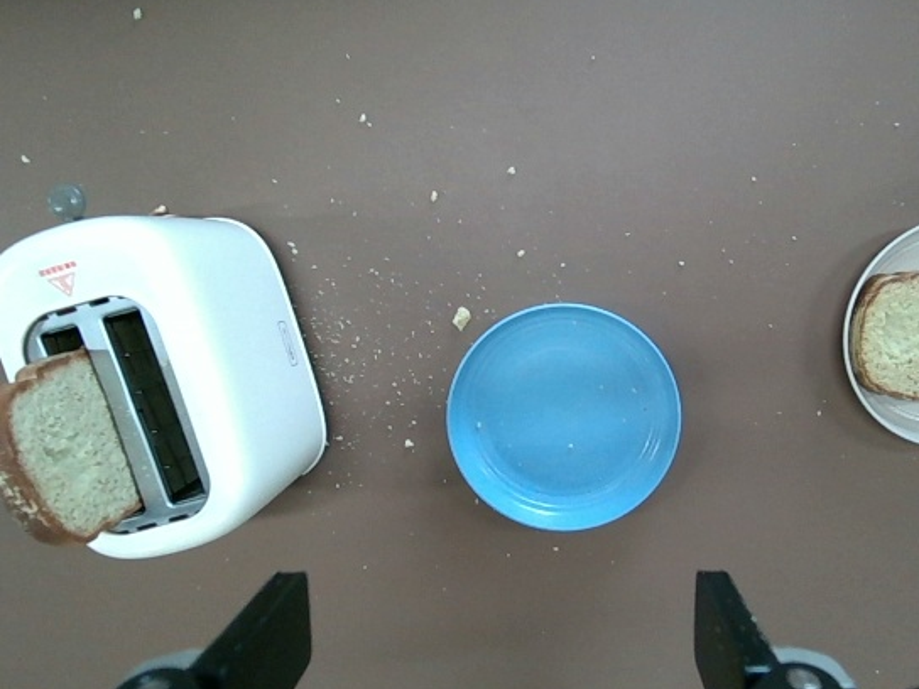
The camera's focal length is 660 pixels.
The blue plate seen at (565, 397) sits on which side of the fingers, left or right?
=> Right
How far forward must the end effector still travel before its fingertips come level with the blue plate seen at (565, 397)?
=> 40cm
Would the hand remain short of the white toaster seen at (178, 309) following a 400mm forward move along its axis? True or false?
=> False
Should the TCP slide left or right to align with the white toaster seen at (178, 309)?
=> Left
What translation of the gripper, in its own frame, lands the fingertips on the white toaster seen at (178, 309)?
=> Left 22cm, up 6cm, forward 25cm
